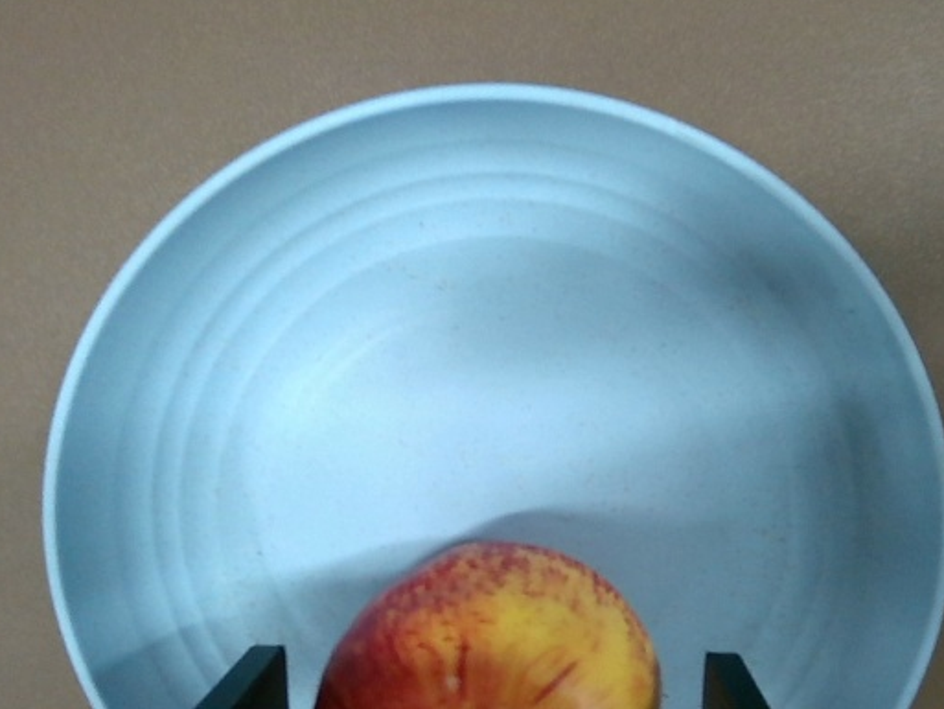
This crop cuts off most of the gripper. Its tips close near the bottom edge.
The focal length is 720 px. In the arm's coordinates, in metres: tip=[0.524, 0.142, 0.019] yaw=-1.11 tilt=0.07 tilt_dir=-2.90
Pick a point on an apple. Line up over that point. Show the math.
Apple: at (484, 704)
Going straight down, the gripper lands at: (496, 693)
Offset right in the picture ≈ 0.002 m
Offset up in the picture ≈ 0.020 m
Picture right, in the arm's axes = (cos(yaw), sin(yaw)) = (cos(-1.11), sin(-1.11)) = (0.445, -0.896)
Picture up, in the arm's axes = (-sin(yaw), cos(yaw)) = (0.896, 0.445)
Move = offset right × picture right + offset up × picture up = 0.002 × (0.445, -0.896) + 0.020 × (0.896, 0.445) = (0.019, 0.007) m
New position = tip + move = (0.524, 0.142) + (0.019, 0.007) = (0.543, 0.149) m
Length of the move = √(0.019² + 0.007²) = 0.02025 m
Already lined up (within 0.02 m)? 0.02025 ≥ 0.02, so no
